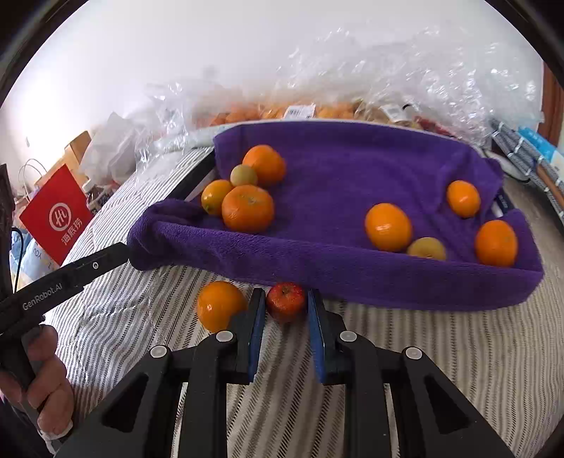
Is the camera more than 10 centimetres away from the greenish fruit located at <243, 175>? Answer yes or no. Yes.
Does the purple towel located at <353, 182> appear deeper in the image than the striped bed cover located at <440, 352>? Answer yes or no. Yes.
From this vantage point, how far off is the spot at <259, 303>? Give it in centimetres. It's about 10.3 centimetres away.
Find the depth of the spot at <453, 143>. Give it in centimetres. 19.3 centimetres, roughly.
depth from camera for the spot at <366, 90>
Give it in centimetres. It's roughly 29.0 centimetres from the lens.
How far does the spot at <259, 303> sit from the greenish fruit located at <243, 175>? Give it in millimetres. ~116 millimetres
